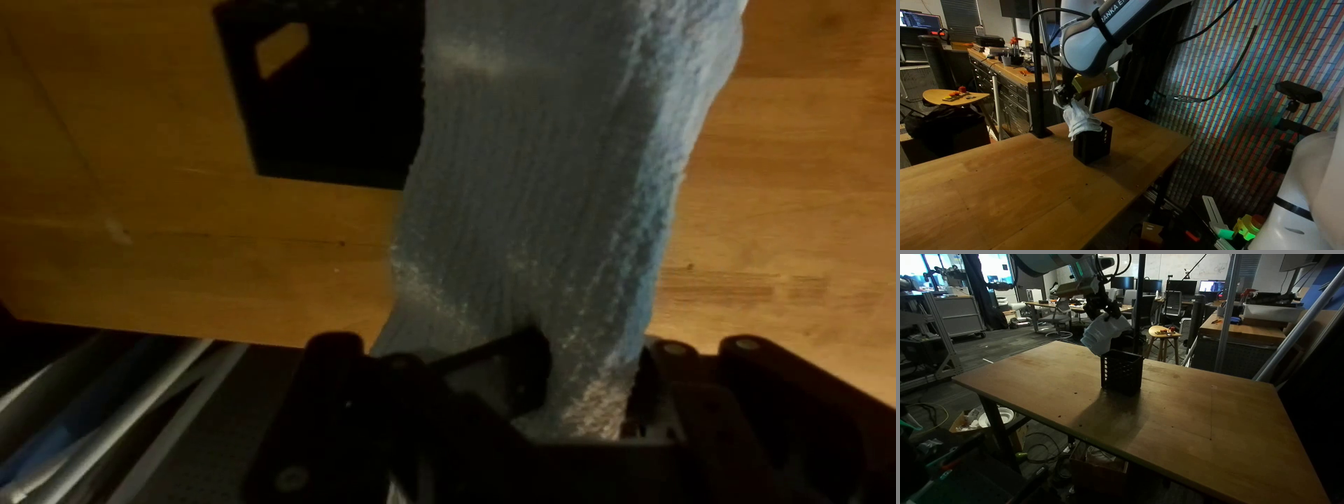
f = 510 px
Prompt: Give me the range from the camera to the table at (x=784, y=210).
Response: 368 mm

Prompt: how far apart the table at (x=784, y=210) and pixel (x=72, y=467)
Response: 1027 mm

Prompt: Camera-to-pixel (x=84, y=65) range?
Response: 396 mm

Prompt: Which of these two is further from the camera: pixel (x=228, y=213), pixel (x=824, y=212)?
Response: Pixel (x=228, y=213)

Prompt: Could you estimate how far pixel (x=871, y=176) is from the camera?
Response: 341 mm

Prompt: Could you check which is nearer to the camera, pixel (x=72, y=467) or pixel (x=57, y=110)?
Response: Pixel (x=57, y=110)

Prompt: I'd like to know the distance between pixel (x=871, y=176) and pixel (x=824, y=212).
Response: 35 mm

